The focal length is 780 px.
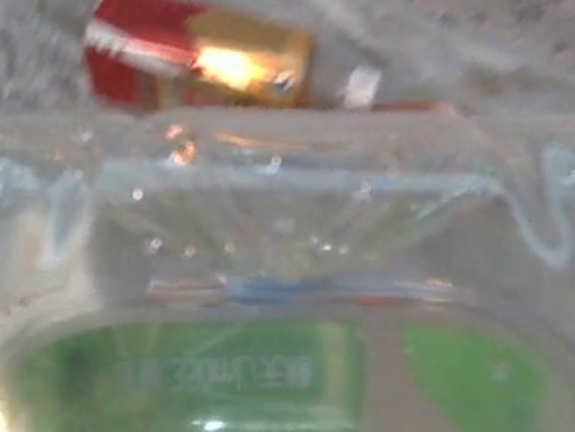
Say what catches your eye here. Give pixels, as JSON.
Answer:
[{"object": "green-labelled bottle", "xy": [280, 389]}]

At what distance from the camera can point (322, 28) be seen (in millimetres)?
568

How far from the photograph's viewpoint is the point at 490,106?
529mm

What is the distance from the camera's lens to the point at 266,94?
46.5 cm

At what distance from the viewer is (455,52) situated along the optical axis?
559 millimetres

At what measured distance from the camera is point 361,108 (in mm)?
467

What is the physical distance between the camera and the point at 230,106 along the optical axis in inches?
18.73
